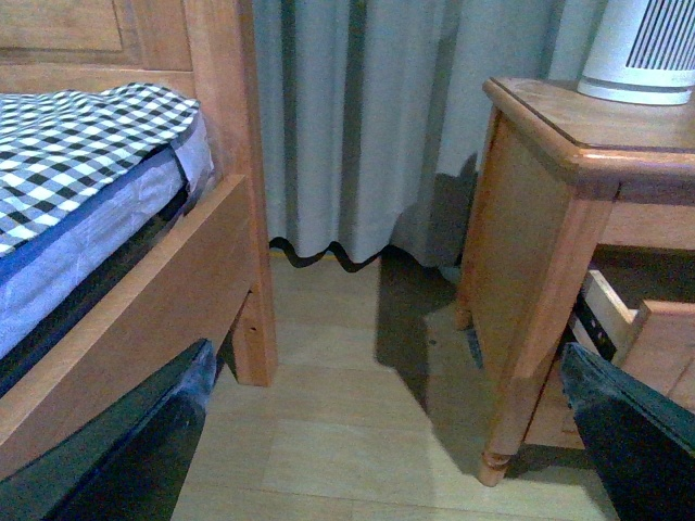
How far ahead of your fingertips is the drawer @ [643, 308], counting only the way the gripper faces in inches? 8.0
How far should you strafe to line up with the drawer @ [643, 308] in inches? right by 9.0
